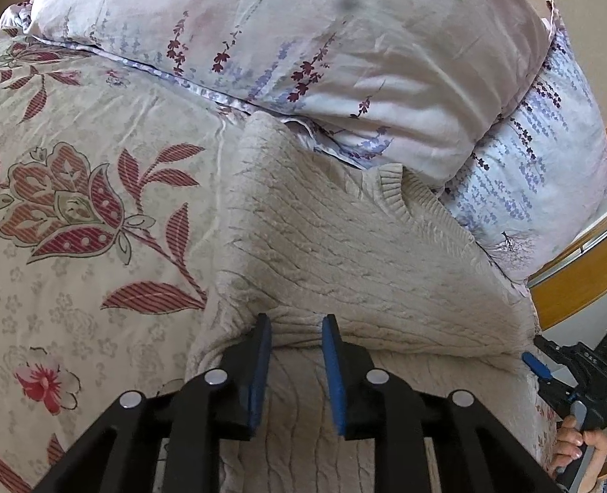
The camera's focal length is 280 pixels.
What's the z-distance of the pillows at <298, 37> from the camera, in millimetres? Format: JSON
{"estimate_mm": 164}

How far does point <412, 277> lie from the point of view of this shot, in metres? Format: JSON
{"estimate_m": 0.223}

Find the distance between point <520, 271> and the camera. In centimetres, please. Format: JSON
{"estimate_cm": 45.6}

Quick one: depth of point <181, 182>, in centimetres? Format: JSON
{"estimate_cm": 15.5}

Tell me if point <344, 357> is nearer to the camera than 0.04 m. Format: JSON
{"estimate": false}

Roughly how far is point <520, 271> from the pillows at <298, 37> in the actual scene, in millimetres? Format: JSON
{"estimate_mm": 572}

